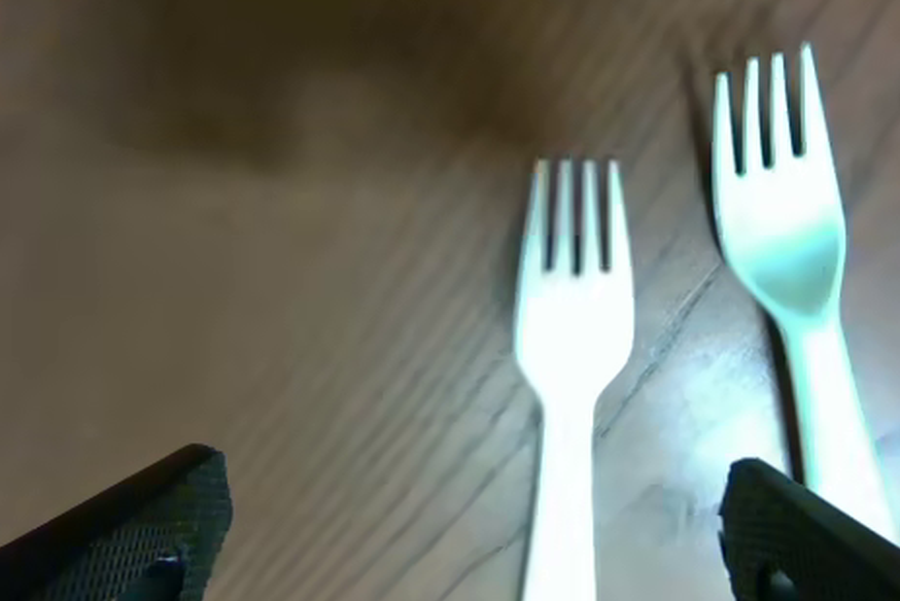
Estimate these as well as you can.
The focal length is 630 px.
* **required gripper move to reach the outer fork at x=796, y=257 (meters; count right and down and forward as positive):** (0.07, -0.02, 0.06)
